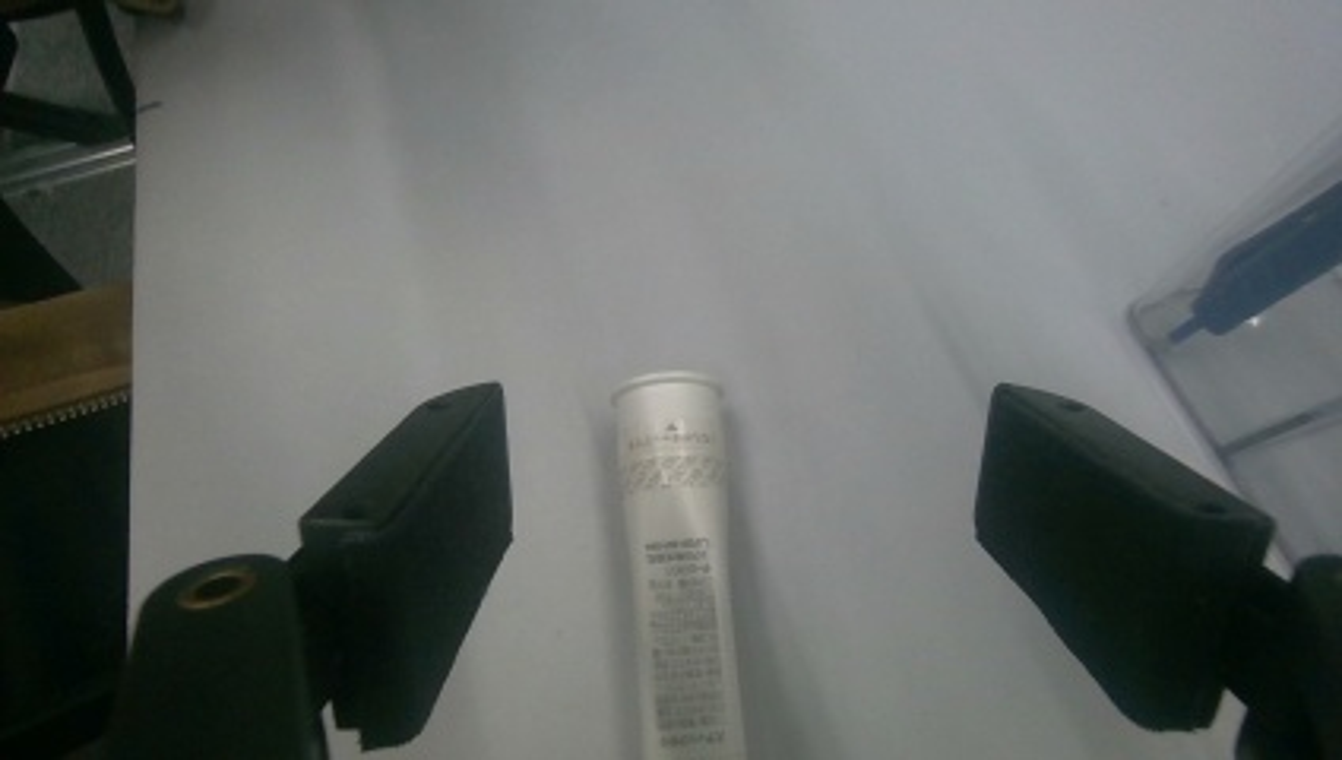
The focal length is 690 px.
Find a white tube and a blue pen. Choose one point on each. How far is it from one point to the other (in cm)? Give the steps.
White tube: at (672, 451), depth ~ 14.6 cm
Blue pen: at (1289, 254), depth ~ 13.5 cm
Offset in the image plane ~ 12.9 cm
Depth offset = 14.6 - 13.5 = 1.1 cm
Total distance = sqrt(offset in the image plane**2 + depth offset**2) = sqrt(12.9**2 + 1.1**2) = 12.9 cm
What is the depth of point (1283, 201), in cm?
19.3
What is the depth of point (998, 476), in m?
0.092
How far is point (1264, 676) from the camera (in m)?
0.061
